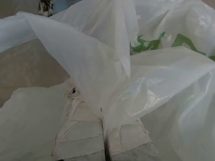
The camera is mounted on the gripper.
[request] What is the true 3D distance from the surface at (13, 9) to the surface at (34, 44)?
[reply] About 50.6 cm apart.
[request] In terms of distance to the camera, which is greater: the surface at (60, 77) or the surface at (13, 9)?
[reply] The surface at (13, 9).
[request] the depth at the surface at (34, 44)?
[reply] Maybe 117.4 cm.
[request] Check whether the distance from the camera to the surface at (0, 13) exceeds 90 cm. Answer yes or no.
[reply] Yes
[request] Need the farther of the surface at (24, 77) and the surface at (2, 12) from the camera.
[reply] the surface at (2, 12)
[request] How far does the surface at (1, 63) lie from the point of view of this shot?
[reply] 104.6 cm from the camera.
